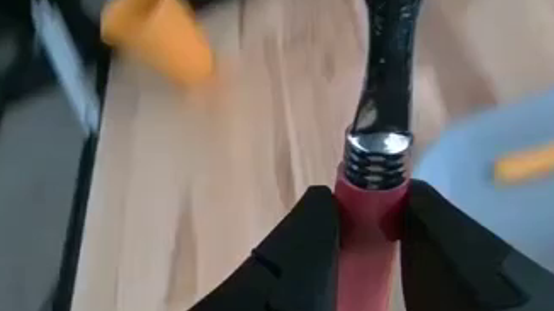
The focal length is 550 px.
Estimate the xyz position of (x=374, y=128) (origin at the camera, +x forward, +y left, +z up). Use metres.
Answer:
(0.092, -0.017, 0.005)

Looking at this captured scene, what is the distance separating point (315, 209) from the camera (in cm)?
9.0

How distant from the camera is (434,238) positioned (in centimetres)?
7.8

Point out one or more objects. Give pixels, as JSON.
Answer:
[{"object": "fork", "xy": [376, 60]}]

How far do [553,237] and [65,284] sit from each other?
0.423 metres

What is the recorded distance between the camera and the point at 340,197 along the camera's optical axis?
97 mm

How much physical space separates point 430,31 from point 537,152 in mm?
159

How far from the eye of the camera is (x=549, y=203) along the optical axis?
34.4 cm

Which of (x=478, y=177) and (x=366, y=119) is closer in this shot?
(x=366, y=119)

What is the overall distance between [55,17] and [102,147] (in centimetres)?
16.5

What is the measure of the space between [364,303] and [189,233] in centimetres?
40.0

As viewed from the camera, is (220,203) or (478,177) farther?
(220,203)

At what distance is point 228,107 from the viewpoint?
1.799 feet

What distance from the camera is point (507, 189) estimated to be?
36.2cm

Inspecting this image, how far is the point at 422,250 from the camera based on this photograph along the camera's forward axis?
8.1cm

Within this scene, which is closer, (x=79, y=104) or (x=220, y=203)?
(x=220, y=203)

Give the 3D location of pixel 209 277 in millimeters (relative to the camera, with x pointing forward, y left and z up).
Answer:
(454, 52, -97)

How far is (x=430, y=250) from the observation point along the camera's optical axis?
0.078 meters
